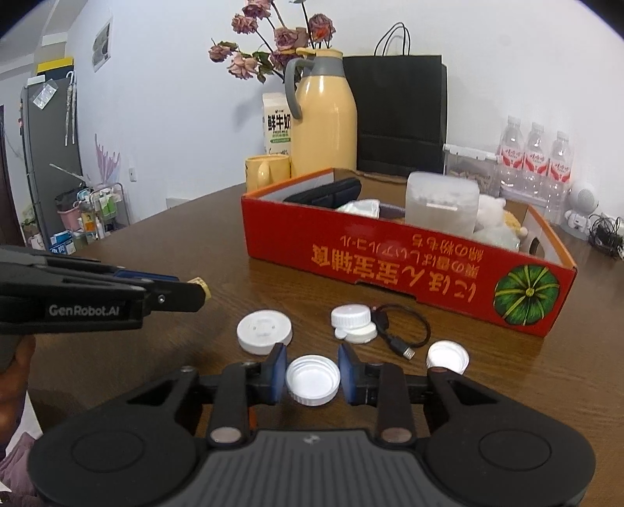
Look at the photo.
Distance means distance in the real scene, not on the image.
Query: Based on this photo, what's the distance between the spot at (174, 193) and the spot at (150, 348)? Round it.
Result: 49 inches
Query: I'm wondering how far the spot at (506, 324) is from the spot at (467, 374). Round it.
Result: 3 inches
Query: I'd like to know which is nearer the camera: the spot at (467, 374) or the spot at (540, 242).
Result: The spot at (467, 374)
Query: Estimate the extra distance from the camera to the spot at (174, 193) compared with the spot at (506, 324). Round it.
Result: 40 inches
